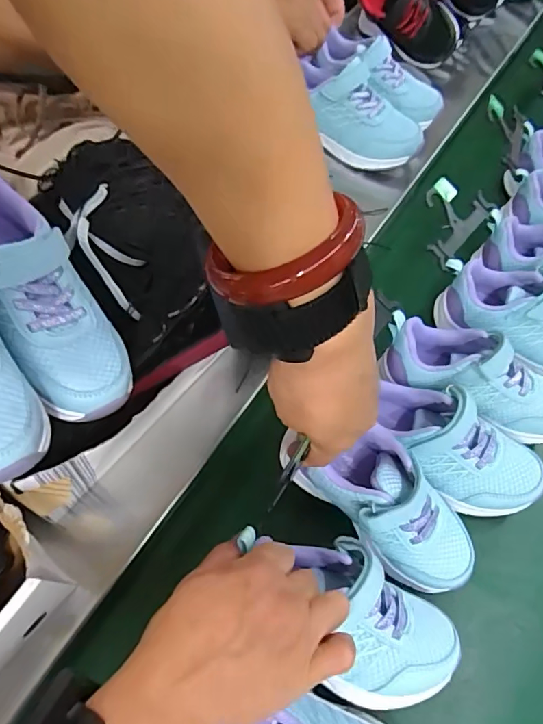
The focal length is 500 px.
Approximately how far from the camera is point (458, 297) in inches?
19.03

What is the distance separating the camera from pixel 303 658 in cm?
24.3

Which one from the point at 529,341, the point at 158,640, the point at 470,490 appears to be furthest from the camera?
the point at 529,341

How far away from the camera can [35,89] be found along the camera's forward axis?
2.201ft

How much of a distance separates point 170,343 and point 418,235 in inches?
14.47

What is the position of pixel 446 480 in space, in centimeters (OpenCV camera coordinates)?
(14.6, 9.9, 39.5)

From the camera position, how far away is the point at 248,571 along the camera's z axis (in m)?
0.262

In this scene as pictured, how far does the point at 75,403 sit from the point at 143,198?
15.1cm

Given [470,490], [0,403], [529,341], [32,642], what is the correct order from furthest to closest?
[529,341]
[470,490]
[32,642]
[0,403]

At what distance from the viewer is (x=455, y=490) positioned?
397mm

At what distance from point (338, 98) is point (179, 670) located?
566 millimetres

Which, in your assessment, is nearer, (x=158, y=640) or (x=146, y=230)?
(x=158, y=640)

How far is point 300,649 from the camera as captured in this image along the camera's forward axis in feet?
0.801

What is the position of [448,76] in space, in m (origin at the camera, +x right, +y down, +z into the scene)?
(0.257, -0.407, 0.746)

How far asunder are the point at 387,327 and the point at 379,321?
0.43 inches

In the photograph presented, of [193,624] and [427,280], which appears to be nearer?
[193,624]

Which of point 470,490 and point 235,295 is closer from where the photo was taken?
point 235,295

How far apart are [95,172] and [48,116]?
0.390 meters

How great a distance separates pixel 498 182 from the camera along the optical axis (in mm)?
643

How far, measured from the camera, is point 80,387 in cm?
32.3

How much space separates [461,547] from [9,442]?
12.55 inches

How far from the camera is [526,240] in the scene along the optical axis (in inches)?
21.11

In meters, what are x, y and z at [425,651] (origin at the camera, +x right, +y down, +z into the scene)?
(0.103, 0.193, 0.307)
